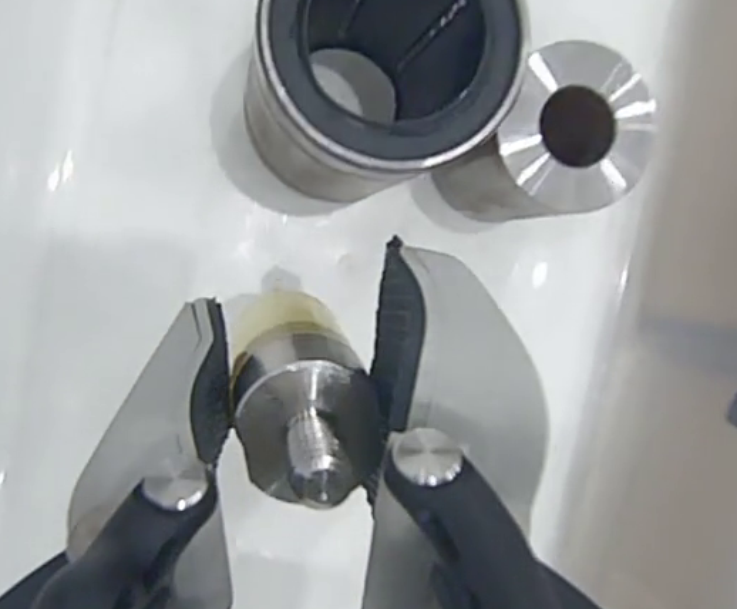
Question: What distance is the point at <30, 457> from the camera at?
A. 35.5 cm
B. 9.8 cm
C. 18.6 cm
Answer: C

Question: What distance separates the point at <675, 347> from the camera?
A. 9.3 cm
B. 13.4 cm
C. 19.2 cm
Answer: C

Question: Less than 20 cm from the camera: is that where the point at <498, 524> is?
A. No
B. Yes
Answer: B

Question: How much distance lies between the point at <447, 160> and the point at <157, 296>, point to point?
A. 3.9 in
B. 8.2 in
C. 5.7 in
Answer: A

